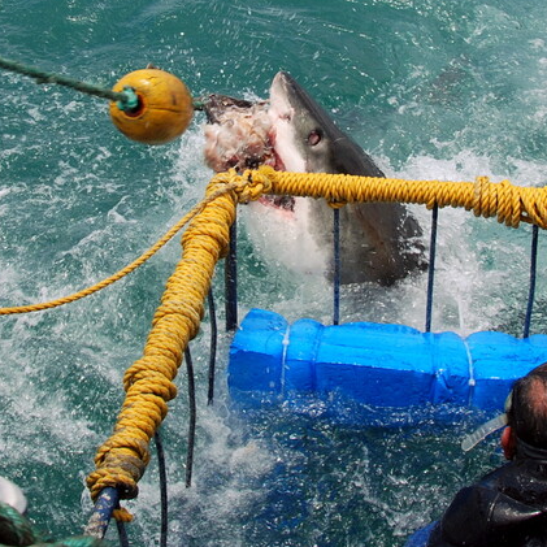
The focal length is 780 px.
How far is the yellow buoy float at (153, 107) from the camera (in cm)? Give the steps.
Edge pixels: (109, 107), (194, 107)
Real size: about 24.2 cm
Size in pixels = 194 - 109 = 85 px
Depth = focal length * real size / size in pixels = 780 * 24.2 / 85 = 222.1 cm
